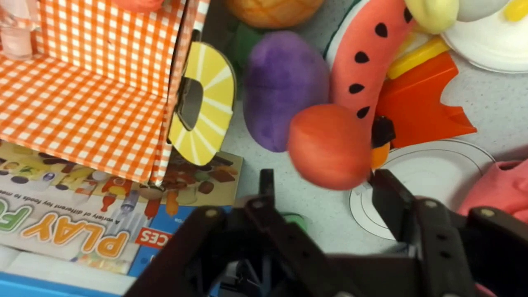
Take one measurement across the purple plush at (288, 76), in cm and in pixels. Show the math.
Physical size ≈ 7.1 cm
Edges: (246, 125), (314, 47)
Size in pixels = √((314 − 246)² + (125 − 47)²) = 103 px
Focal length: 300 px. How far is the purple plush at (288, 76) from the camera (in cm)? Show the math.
Depth = focal length × physical size / size in pixels = 300 × 7.1 / 103 = 20.7 cm
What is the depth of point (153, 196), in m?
0.260
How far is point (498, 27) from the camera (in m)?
0.234
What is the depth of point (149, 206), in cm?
25.2
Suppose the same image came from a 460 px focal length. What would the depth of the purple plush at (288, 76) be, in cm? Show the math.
Depth = focal length × physical size / size in pixels = 460 × 7.1 / 103 = 31.7 cm
